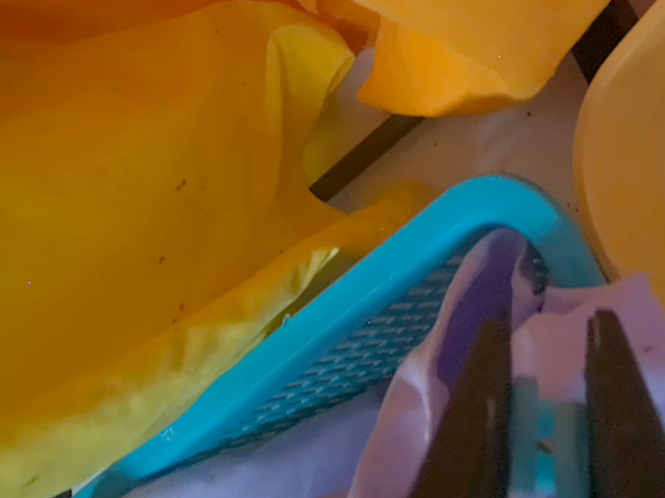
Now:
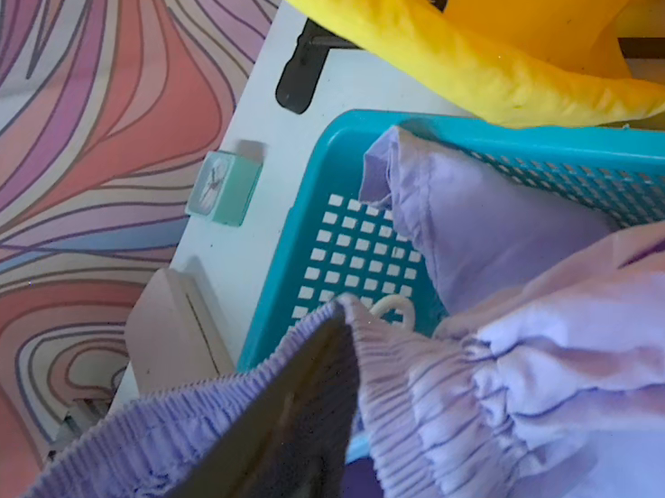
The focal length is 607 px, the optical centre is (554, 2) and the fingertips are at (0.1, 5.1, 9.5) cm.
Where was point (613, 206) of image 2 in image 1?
[367, 377]
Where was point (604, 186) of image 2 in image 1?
[334, 376]
